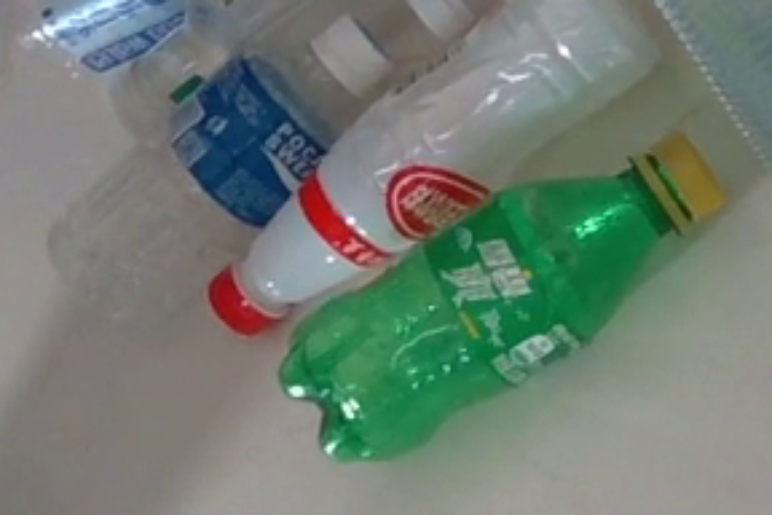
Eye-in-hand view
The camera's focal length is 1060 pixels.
> A point one quarter of the way from the white bottle at 564,52 toward the red cap at 229,301 lies on which side of the white bottle at 564,52, right or left?
left
> If a line-scan sensor read this frame column by column starting from the right edge, which would it capture first, the red cap at 229,301 or the green bottle at 516,288?
the green bottle
> Turn the image a quarter turn anticlockwise: which of the red cap at 229,301 or the white bottle at 564,52 is then nearer the left-hand edge?
the white bottle
> Looking at this photo's reflection in a mirror, which side of the picture is the white bottle at 564,52 on, left or right?
left
> If something struck the green bottle at 516,288 on its right as seen in the photo, would the green bottle at 516,288 move toward the edge or the middle of the frame?
the middle
